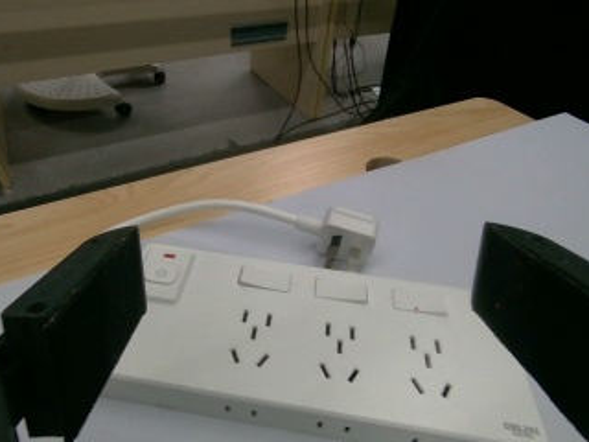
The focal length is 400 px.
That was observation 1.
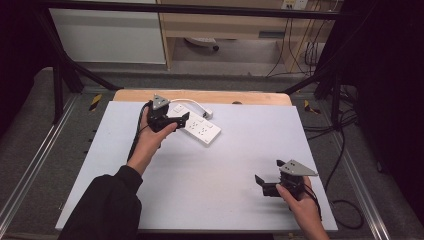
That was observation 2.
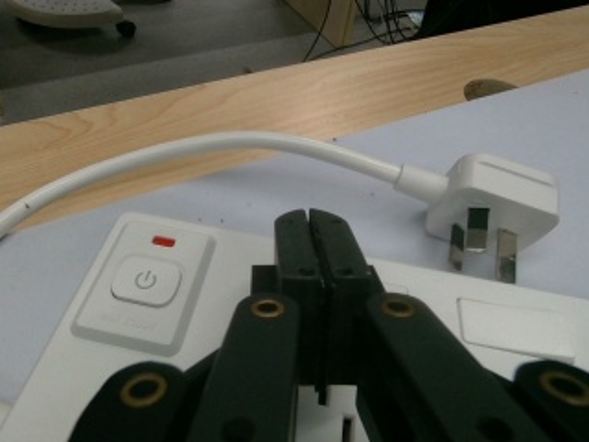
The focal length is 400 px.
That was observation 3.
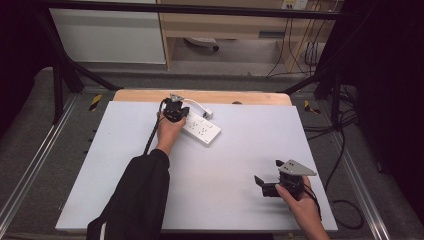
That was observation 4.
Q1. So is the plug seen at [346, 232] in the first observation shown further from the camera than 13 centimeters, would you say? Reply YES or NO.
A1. YES

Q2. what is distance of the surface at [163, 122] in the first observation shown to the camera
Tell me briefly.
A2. Around 164.2 centimeters.

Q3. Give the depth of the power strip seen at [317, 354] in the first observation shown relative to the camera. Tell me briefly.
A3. Somewhere near 20.0 centimeters.

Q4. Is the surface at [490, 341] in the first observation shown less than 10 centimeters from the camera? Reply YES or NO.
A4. NO

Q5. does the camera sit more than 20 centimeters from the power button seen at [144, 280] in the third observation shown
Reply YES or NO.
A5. NO

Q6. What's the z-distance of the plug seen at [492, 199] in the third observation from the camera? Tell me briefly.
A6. 13.8 centimeters from the camera.

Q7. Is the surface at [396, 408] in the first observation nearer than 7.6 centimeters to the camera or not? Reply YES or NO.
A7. NO

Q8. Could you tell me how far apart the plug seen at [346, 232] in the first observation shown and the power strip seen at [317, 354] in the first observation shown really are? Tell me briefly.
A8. About 8.7 centimeters, straight-line.

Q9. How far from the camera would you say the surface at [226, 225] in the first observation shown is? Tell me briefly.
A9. Maybe 29.7 centimeters.

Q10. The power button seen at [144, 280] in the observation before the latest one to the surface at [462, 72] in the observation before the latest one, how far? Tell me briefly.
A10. ~27.7 centimeters

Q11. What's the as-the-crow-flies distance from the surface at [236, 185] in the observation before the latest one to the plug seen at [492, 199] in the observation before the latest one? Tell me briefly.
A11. About 9.8 centimeters apart.

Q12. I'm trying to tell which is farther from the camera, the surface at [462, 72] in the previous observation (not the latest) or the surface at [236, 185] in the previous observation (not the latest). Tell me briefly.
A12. The surface at [462, 72] in the previous observation (not the latest).

